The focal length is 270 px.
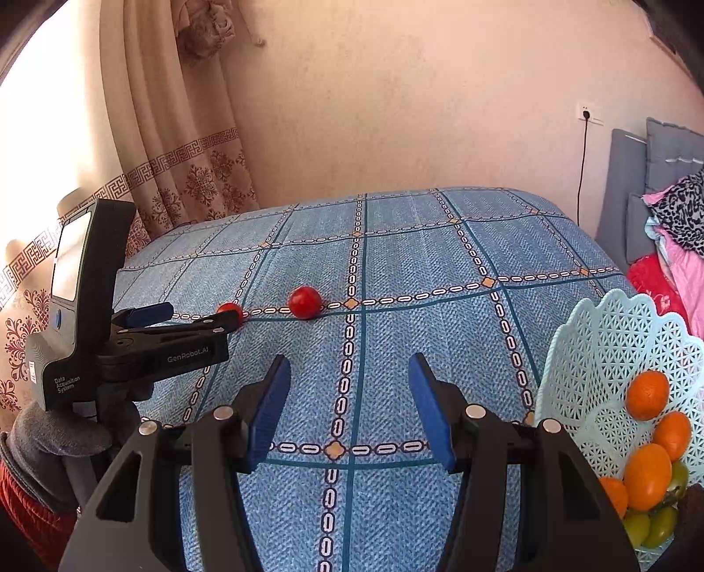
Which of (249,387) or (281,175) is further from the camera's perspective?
(281,175)

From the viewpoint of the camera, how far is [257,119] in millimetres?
892

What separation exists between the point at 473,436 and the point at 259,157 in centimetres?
119.2

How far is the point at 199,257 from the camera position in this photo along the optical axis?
0.36 metres

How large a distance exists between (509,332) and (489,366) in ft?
0.12

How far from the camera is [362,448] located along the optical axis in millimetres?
145

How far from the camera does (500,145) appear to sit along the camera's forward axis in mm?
855

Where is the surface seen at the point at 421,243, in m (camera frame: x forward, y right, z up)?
(0.296, 0.081, 0.053)

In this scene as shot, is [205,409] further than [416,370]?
Yes

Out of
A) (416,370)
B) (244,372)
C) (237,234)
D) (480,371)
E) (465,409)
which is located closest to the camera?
(465,409)

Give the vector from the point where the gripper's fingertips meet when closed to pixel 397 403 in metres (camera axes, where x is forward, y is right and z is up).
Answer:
(0.035, 0.030, -0.037)

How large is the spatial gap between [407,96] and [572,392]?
104.4cm

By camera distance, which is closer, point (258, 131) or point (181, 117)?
point (181, 117)

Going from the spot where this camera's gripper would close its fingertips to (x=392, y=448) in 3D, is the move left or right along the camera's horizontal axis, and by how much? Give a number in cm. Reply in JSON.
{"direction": "right", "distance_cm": 2.5}

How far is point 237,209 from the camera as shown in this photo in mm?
1061

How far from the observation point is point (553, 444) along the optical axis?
0.173 ft

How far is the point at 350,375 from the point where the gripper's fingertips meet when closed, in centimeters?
6.4

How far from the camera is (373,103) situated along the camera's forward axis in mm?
835

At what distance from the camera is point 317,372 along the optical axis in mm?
194

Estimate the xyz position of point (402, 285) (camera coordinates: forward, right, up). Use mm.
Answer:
(250, 50, 4)

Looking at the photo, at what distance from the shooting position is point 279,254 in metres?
0.33

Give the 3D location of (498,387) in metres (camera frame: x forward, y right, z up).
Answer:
(0.154, 0.100, -0.065)

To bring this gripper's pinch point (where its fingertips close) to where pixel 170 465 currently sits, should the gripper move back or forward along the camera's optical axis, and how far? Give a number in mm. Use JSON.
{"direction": "back", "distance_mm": 74}

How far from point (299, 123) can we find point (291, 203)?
1.172 ft

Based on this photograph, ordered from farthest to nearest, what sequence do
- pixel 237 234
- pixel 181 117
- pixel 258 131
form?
pixel 258 131 > pixel 181 117 > pixel 237 234

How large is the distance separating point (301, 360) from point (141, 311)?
15.4 cm

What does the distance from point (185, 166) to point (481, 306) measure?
0.84 metres
